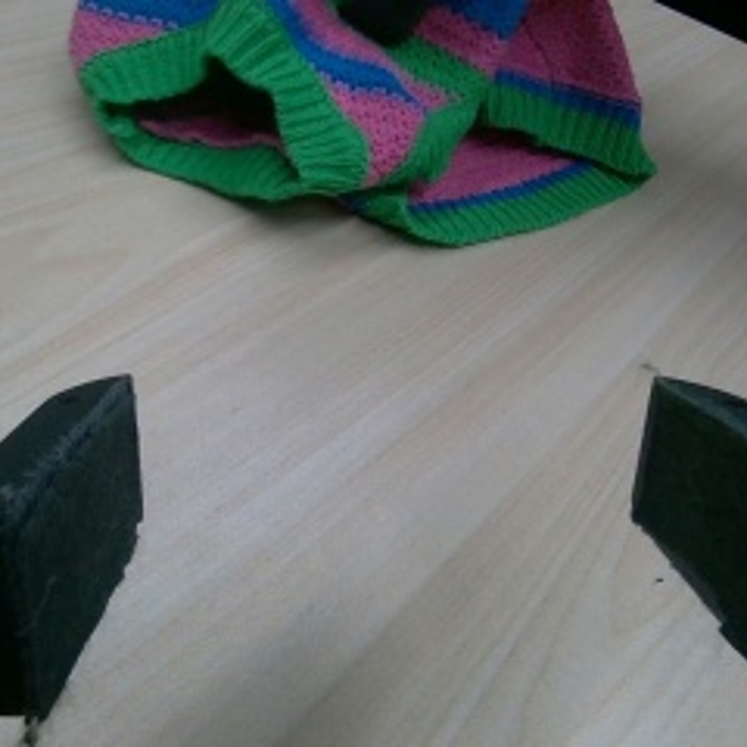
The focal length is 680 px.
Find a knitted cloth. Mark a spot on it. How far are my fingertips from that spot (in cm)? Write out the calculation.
Where the fingertips would meet: at (387, 418), depth ~ 11.4 cm
Knitted cloth: at (459, 129), depth ~ 23.7 cm
Ahead = object depth - fingertip depth = 23.7 - 11.4 = 12.3 cm
Right of the fingertips ~ 3.6 cm
Down from the fingertips ~ -9.3 cm
Total distance = sqrt(ahead**2 + right**2 + down**2) = sqrt(12.3**2 + 3.6**2 + (-9.3)**2) = 15.8 cm
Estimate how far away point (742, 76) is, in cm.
37.4
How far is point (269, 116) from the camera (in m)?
0.248
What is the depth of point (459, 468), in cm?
17.8
